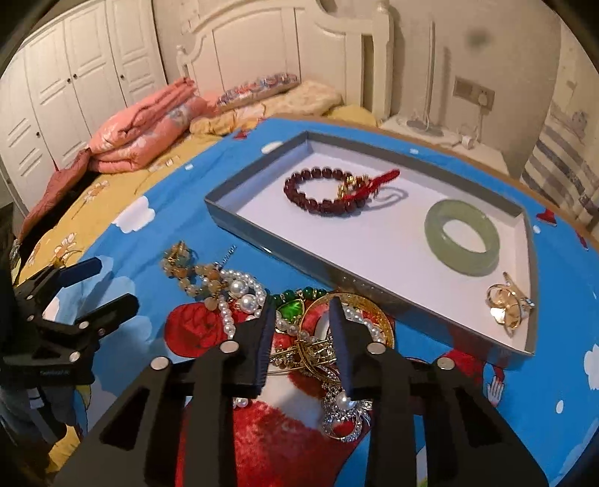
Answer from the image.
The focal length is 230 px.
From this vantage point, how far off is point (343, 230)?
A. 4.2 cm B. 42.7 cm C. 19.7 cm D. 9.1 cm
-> C. 19.7 cm
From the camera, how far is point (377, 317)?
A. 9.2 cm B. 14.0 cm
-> B. 14.0 cm
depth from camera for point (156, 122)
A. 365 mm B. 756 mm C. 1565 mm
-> B. 756 mm
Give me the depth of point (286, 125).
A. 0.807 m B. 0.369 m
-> B. 0.369 m
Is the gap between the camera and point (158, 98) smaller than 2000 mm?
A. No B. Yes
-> B. Yes
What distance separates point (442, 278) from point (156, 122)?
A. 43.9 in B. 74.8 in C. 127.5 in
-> A. 43.9 in
